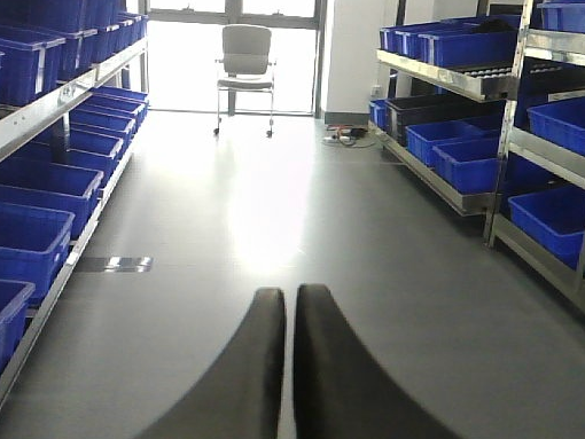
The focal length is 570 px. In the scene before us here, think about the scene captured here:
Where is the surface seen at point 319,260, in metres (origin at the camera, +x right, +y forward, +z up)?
(0.120, 2.534, -0.184)

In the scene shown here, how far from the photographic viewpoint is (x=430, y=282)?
2323 millimetres

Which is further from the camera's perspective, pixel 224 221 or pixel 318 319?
pixel 224 221

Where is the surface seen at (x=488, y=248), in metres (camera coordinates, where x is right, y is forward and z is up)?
(0.909, 2.652, -0.132)

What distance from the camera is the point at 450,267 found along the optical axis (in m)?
2.455

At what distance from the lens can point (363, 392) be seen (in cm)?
7.9

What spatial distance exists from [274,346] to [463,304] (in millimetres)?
2198

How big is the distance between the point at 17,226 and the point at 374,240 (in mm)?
1588

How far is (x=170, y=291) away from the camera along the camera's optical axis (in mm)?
2172

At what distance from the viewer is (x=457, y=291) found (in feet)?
7.404

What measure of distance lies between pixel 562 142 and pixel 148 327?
1.581 meters

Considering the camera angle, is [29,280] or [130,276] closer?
[29,280]

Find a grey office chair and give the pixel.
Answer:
[244, 61]

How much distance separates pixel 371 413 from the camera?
2.92 inches

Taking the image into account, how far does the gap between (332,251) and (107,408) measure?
1.319 meters

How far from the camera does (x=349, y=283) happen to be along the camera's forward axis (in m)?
2.330

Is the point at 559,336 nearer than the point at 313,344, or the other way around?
the point at 313,344

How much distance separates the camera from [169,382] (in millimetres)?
1678
